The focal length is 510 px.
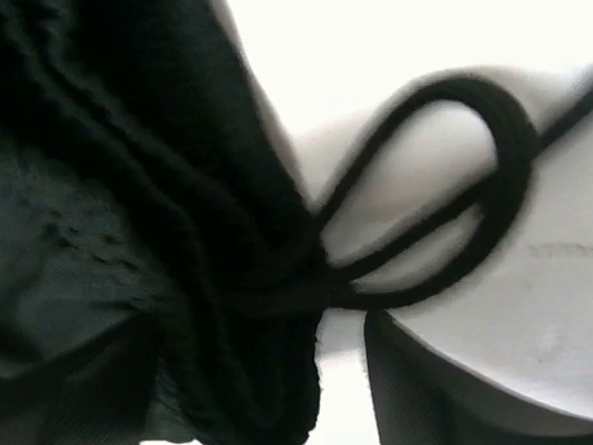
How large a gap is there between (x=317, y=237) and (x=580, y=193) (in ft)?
0.18

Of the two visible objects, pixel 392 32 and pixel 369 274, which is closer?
pixel 392 32

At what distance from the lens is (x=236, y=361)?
130mm

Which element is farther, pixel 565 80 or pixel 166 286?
pixel 166 286

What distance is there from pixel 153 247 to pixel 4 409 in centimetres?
5.4

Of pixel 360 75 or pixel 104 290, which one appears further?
pixel 104 290

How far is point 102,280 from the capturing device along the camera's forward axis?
134mm

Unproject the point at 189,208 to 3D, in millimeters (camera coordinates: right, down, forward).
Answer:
(-25, -3, 121)

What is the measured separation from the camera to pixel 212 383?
0.424 ft

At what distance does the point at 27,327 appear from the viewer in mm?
178

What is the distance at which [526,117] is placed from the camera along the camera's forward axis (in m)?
0.10

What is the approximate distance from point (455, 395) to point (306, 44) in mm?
73

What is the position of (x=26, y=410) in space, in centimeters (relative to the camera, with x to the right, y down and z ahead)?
(-4.0, 2.8, 7.1)

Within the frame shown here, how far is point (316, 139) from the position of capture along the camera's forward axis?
0.12 meters

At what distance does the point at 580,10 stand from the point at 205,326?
3.96 inches

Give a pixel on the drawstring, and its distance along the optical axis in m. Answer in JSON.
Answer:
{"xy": [478, 198], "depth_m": 0.107}

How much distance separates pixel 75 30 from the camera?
109 millimetres

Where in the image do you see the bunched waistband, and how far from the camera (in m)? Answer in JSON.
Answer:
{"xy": [64, 162], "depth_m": 0.117}

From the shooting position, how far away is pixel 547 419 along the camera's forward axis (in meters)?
0.07
